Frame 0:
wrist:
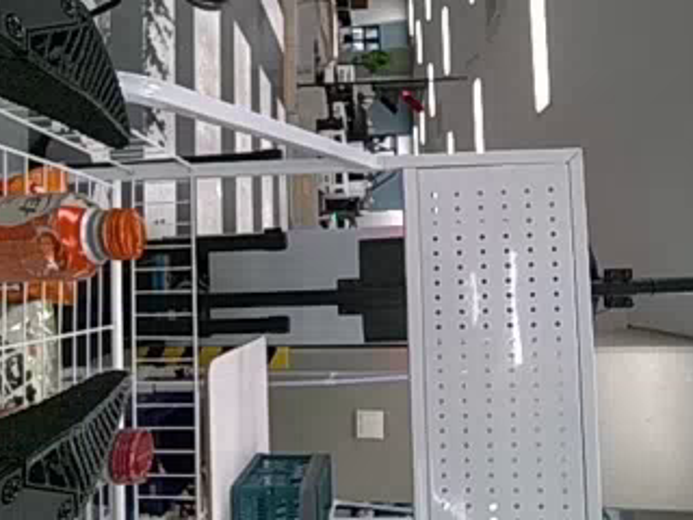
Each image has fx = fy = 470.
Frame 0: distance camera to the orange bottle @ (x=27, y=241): 1.0 feet
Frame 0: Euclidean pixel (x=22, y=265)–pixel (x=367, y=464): 6.7 feet
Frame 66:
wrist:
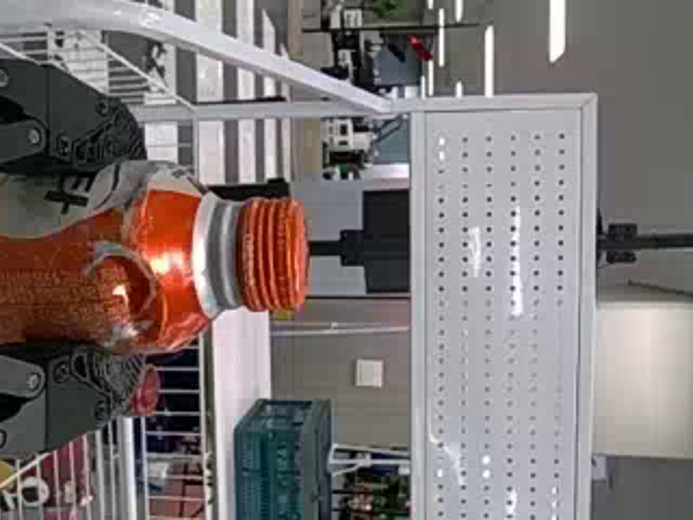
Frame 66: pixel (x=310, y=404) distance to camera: 5.2 feet
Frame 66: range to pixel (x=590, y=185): 1.7 feet
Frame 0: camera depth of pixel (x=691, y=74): 7.7 feet
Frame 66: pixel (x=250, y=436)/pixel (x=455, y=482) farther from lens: pixel (x=250, y=436)
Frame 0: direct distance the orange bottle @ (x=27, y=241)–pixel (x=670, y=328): 9.1 feet
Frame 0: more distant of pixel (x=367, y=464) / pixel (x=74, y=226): pixel (x=367, y=464)
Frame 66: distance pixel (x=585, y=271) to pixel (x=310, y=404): 4.1 feet
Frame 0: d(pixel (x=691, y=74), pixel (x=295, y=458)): 8.2 feet
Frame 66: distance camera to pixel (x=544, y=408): 1.7 feet
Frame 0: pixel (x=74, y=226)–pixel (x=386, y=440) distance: 6.6 feet
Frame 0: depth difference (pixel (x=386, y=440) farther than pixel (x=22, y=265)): 5.9 feet
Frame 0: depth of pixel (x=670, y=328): 7.8 feet
